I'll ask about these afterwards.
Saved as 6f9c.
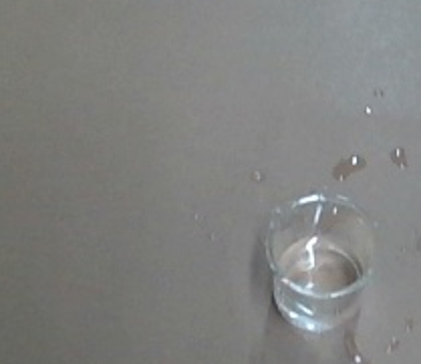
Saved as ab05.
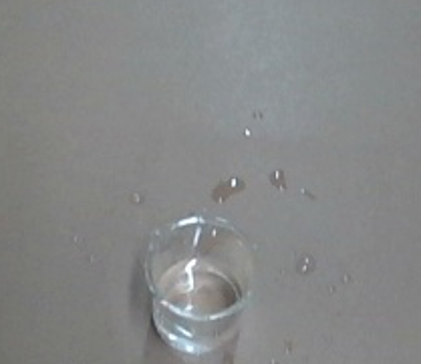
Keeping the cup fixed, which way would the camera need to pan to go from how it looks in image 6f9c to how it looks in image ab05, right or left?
Right

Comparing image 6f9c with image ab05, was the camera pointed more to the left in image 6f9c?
Yes

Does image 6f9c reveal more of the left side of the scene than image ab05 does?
Yes

